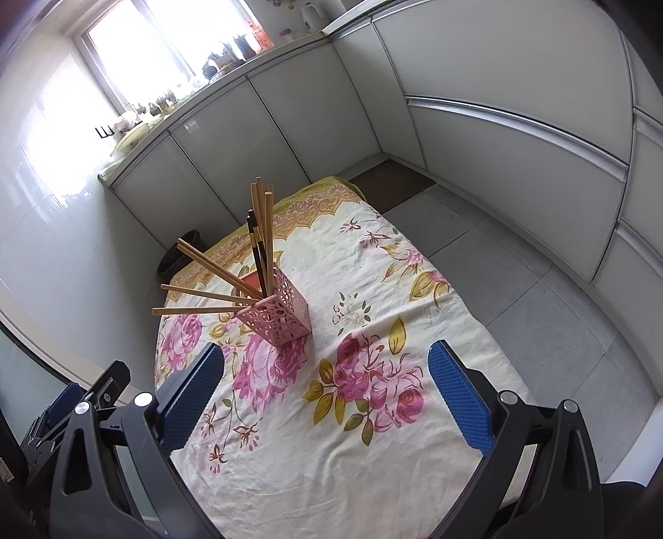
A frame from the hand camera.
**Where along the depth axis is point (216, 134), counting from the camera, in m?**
Estimated at 0.901 metres.

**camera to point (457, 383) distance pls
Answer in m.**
Maybe 0.083 metres.

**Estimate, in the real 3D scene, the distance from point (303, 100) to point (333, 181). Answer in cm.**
Best guess: 59.5 centimetres.

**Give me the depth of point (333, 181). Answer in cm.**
I'd say 65.5 centimetres.

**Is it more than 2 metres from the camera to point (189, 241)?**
Nope.

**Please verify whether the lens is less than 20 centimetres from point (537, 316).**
Nope.

